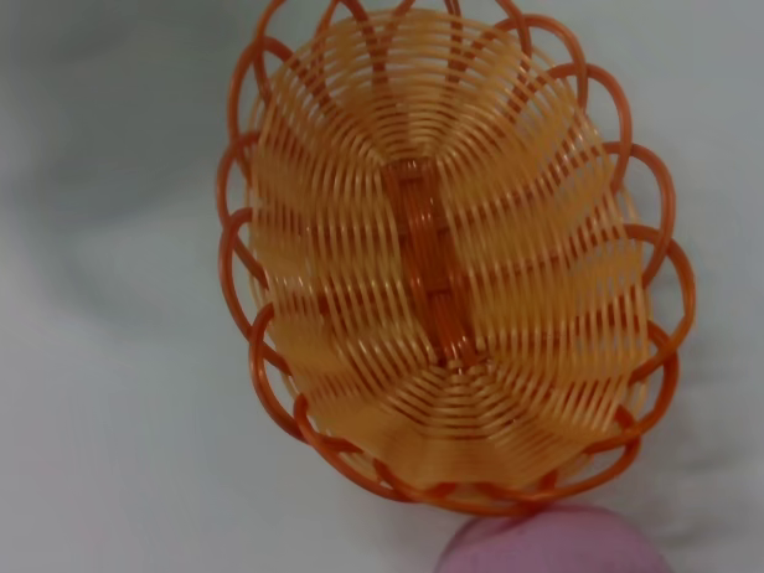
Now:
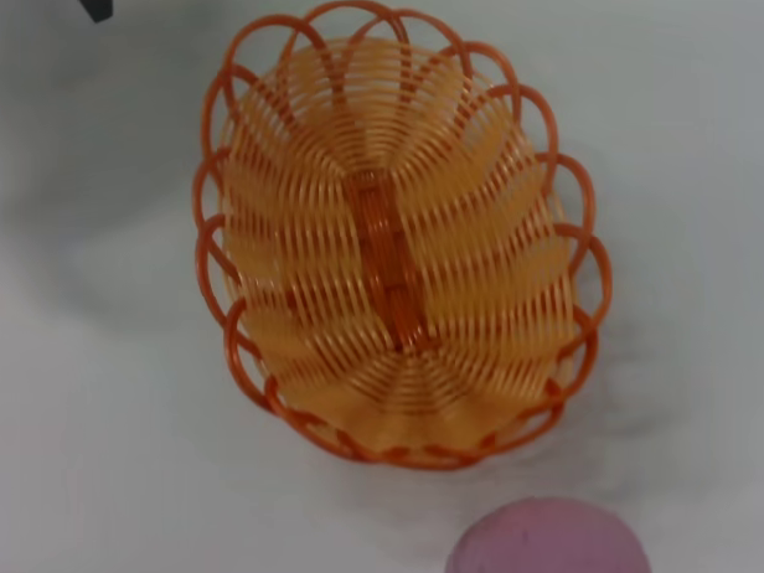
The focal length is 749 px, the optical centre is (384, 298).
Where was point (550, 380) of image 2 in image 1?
[620, 407]
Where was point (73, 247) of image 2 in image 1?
[85, 238]
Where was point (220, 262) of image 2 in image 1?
[245, 262]
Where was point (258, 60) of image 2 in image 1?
[292, 32]
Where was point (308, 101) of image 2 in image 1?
[346, 79]
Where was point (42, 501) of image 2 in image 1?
[45, 522]
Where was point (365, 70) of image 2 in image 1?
[410, 45]
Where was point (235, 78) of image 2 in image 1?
[266, 53]
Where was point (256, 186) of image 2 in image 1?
[286, 175]
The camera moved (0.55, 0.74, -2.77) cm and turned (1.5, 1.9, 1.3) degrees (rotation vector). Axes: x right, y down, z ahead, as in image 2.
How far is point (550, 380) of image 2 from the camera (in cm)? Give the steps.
Match in image 1: (620, 407)
Lens distortion: small
Corrected for the turn = (620, 407) rotated by (-1.5, -1.9, -1.3) degrees = (596, 421)
Parallax in x = 596 - 550 = 46 px
Pixels from centre = 596 - 384 = 212 px
Depth = (focal length * move right - pixels from centre * move ahead) / parallax = (749 * 0.55 - 212 * (-2.77)) / 46 = (411.95 - (-587.24)) / 46 = 999.19 / 46 = 21.7 cm
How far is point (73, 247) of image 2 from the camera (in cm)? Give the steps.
Match in image 1: (85, 238)
Lens distortion: small
Corrected for the turn = (85, 238) rotated by (-1.5, -1.9, -1.3) degrees = (55, 264)
Parallax in x = 55 - 73 = -18 px
Pixels from centre = 55 - 384 = -329 px
Depth = (focal length * move right - pixels from centre * move ahead) / parallax = (749 * 0.55 - (-329) * (-2.77)) / (-18) = (411.95 - 911.33) / (-18) = -499.38 / (-18) = 27.7 cm
